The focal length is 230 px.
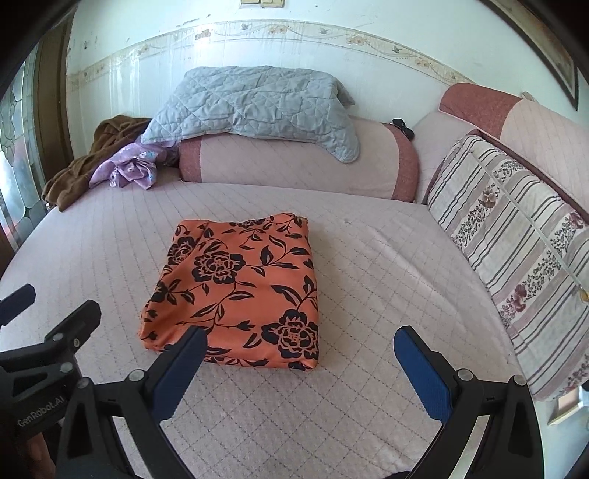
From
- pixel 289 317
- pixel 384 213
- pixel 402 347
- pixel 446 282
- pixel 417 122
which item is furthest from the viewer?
pixel 417 122

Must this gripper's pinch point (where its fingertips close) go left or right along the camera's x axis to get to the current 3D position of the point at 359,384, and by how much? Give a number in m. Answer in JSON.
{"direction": "right", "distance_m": 0.082}

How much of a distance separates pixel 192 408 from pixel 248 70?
88.6 cm

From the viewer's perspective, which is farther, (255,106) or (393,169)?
(393,169)

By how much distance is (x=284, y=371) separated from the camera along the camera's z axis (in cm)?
26.8

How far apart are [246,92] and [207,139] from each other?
0.184m

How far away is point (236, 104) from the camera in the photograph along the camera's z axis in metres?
0.488

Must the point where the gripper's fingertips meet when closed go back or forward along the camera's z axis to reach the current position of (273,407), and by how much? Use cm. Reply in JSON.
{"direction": "forward", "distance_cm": 10.1}

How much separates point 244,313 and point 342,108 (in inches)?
23.74

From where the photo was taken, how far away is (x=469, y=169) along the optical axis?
48.6cm

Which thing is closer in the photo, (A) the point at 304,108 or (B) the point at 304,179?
(A) the point at 304,108

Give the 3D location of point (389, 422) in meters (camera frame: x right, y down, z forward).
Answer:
(0.121, 0.215, 0.223)

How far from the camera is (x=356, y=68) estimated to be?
64.0cm

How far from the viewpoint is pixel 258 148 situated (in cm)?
60.0

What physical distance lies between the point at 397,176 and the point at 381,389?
638 millimetres

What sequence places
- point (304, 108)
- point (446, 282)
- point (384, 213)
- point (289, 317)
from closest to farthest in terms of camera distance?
point (289, 317)
point (446, 282)
point (304, 108)
point (384, 213)

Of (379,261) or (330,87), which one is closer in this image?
(379,261)

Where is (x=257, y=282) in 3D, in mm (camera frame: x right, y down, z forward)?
(-57, 34, 322)

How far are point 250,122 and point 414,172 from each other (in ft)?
1.822

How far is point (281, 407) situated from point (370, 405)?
11.6 cm

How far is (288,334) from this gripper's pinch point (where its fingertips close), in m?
0.141

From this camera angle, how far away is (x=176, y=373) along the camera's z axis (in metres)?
0.073

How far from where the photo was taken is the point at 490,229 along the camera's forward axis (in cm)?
42.8

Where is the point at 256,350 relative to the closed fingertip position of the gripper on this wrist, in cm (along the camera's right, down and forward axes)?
(-4.8, 6.7, 11.2)

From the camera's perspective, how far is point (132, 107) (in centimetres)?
66.8

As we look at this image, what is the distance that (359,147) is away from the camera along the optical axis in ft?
2.024

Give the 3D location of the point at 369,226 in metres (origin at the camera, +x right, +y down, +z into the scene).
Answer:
(0.178, -0.079, 0.544)
